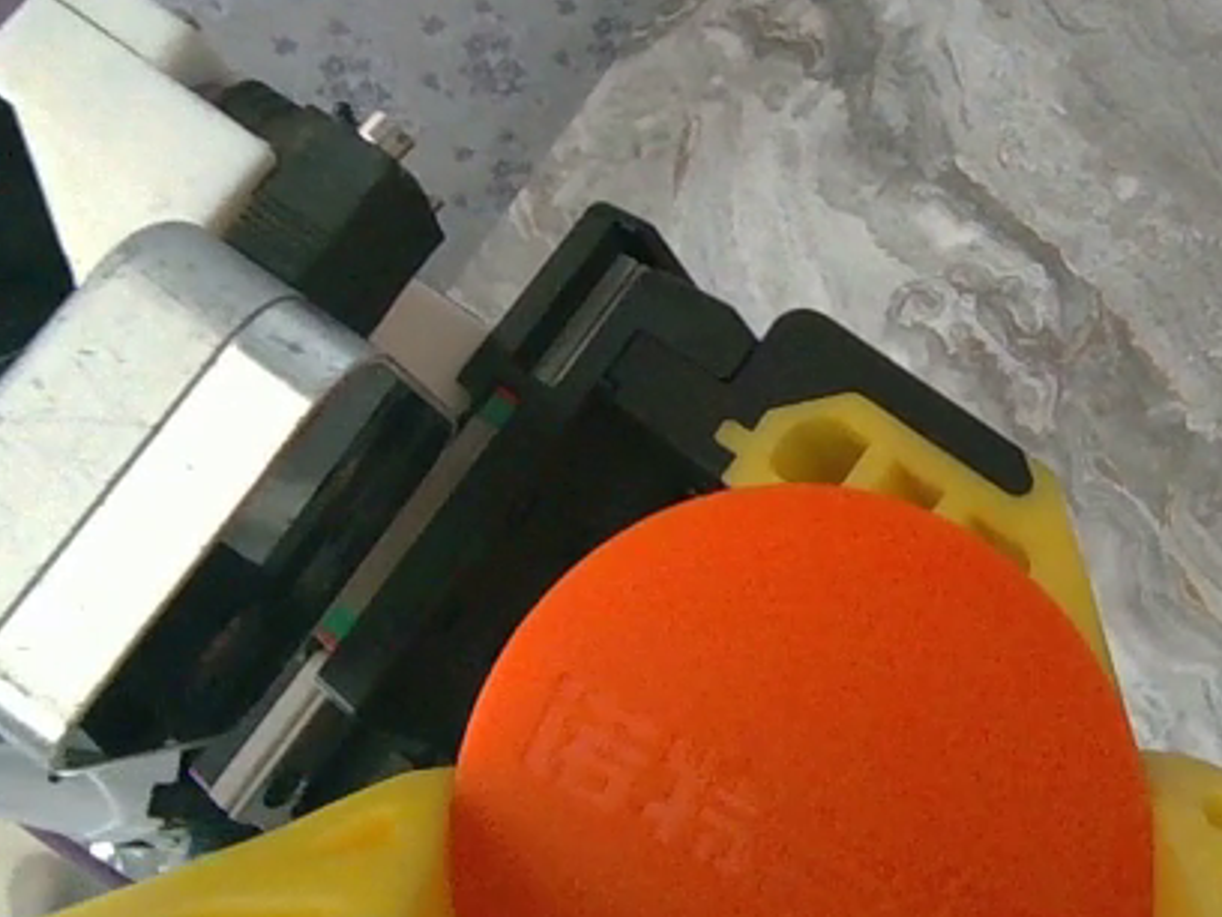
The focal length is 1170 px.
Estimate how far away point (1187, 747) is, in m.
0.37
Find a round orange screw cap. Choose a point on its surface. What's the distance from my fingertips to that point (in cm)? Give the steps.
Where the fingertips would meet: at (796, 831), depth: about 9.3 cm
Round orange screw cap: at (801, 807), depth: about 7.8 cm
Ahead = object depth - fingertip depth = 7.8 - 9.3 = -1.5 cm
Right of the fingertips: about 0.0 cm
Down from the fingertips: about -0.7 cm
Straight-line distance = sqrt(ahead^2 + right^2 + down^2) = sqrt((-1.5)^2 + 0.0^2 + (-0.7)^2) = 1.7 cm
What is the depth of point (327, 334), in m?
0.10
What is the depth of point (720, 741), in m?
0.08
